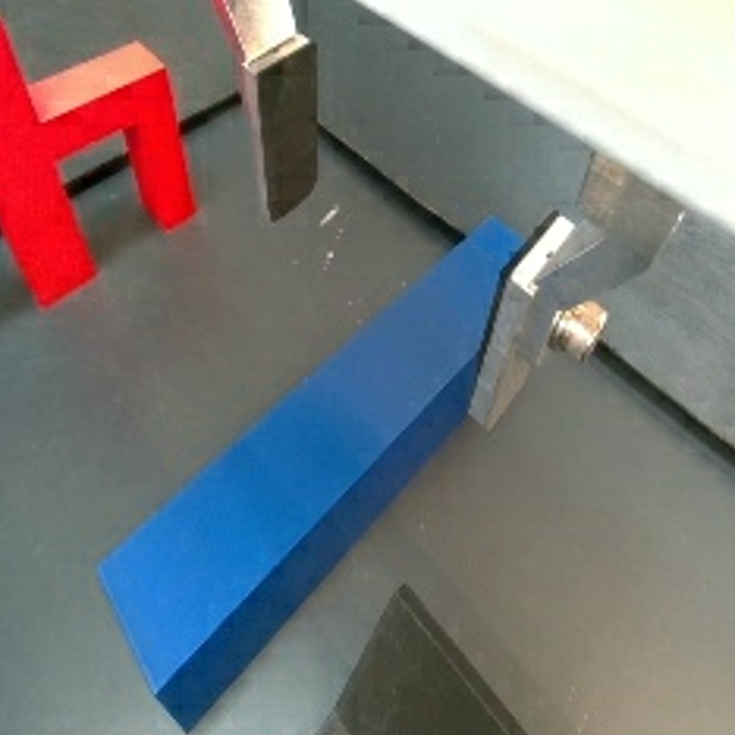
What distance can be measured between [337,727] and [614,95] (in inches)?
5.82

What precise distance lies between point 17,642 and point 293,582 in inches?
3.98

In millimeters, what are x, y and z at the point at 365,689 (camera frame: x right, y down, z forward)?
(-1, 74, 149)

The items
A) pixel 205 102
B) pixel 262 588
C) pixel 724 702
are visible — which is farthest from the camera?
pixel 205 102

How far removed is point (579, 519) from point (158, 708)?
166 millimetres

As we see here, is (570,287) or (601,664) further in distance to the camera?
(601,664)

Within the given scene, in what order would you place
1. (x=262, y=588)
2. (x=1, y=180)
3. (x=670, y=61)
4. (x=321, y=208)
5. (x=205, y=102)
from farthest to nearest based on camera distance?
(x=205, y=102) > (x=321, y=208) > (x=1, y=180) > (x=262, y=588) > (x=670, y=61)

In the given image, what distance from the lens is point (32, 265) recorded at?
23.5cm

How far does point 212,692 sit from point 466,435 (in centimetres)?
12.7

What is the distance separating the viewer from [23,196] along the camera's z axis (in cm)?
21.9

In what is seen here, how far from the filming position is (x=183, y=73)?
335 mm

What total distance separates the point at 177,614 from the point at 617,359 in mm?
214

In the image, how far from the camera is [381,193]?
1.008 ft

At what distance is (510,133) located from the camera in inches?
10.48

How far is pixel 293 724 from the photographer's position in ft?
0.52

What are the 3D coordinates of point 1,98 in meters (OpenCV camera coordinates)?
(-0.152, -0.084, 0.198)

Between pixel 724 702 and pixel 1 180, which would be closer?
pixel 724 702

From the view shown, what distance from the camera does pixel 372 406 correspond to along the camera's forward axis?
18.0 centimetres

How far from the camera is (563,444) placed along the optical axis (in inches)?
8.63

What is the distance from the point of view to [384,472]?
0.591 ft

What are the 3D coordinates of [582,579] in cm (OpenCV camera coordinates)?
(8.2, 6.1, 18.8)

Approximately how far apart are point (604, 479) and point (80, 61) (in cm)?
34.2

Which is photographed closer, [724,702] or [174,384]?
[724,702]
